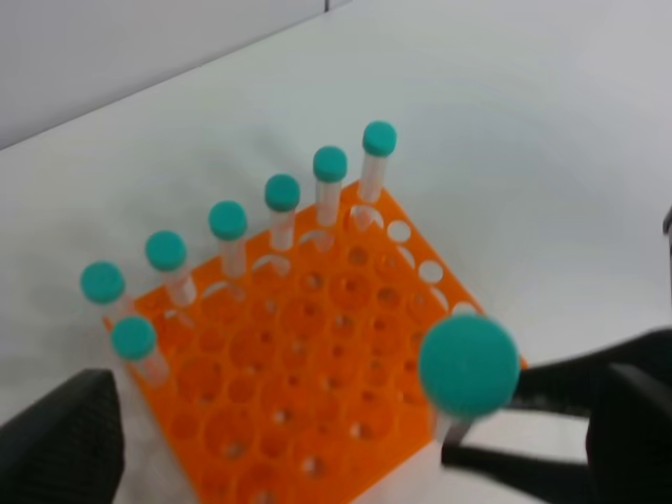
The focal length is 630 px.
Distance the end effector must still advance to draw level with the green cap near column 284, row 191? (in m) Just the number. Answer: 0.250
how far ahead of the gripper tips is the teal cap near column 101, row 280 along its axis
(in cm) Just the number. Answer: 19.0
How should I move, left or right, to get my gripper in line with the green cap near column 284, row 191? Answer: left
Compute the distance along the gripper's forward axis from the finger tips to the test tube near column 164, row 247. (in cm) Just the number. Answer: 21.1
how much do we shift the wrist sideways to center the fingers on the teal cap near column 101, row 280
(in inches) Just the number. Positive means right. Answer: -4.9
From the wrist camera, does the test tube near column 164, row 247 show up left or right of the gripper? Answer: left
